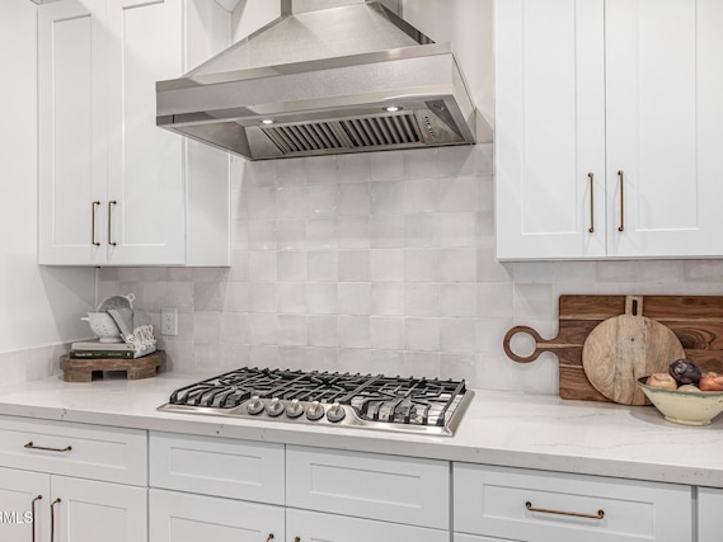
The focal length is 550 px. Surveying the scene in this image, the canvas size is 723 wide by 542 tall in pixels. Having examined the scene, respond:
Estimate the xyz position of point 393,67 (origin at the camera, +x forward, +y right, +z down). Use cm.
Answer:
(150, 9, -56)

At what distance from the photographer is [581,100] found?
1.61 meters

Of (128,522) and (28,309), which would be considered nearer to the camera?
(128,522)

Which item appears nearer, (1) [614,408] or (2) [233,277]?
(1) [614,408]

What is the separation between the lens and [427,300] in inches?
81.6

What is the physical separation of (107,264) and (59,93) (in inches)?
28.4

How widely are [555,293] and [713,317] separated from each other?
1.56 ft

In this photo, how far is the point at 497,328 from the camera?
78.6 inches

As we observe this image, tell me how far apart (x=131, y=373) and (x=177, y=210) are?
0.71m

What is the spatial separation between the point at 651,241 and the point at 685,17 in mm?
620

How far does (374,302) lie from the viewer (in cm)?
214

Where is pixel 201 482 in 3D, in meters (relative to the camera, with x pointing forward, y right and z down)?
(1.64, -0.48, 0.64)

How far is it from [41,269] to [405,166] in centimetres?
155

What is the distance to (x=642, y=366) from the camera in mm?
1789

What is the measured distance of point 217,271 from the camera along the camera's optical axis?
2.35 m

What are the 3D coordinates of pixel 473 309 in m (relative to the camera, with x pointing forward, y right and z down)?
(2.02, 0.41, 0.14)

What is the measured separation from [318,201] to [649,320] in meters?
1.26

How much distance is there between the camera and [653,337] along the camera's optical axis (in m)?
1.80

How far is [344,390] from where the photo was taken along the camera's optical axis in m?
1.82

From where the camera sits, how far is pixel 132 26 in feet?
6.81

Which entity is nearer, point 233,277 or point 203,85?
point 203,85
